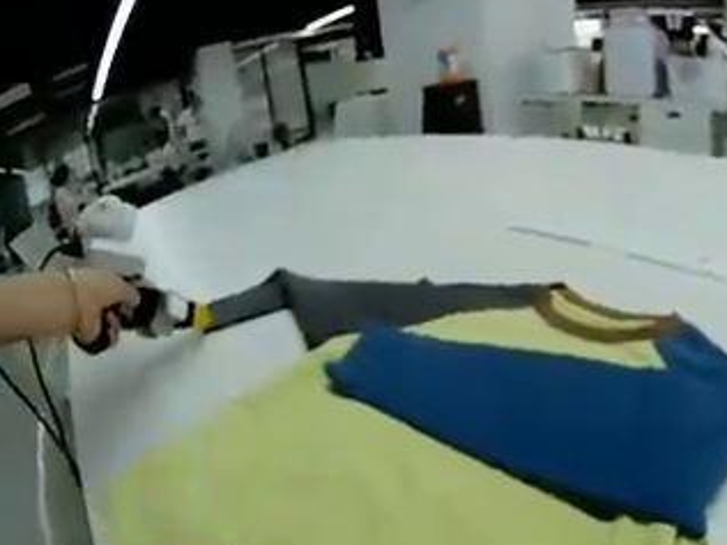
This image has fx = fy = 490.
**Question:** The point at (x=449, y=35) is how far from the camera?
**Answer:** approximately 2.896 m

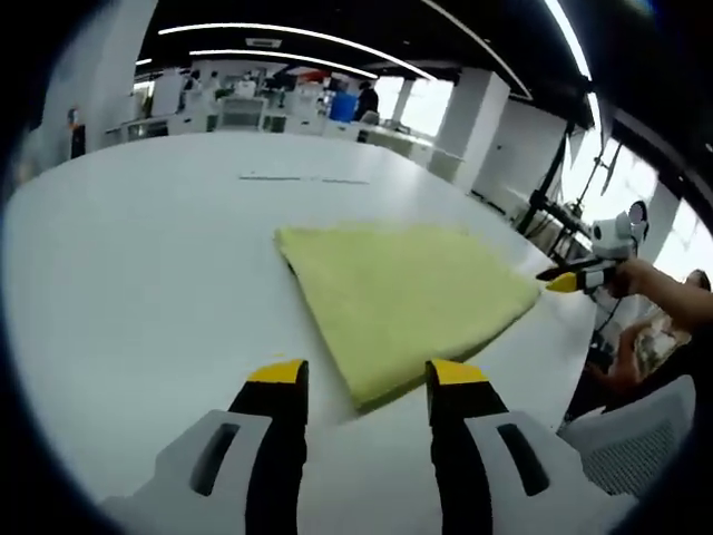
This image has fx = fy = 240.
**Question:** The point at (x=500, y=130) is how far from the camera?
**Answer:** approximately 3.977 m

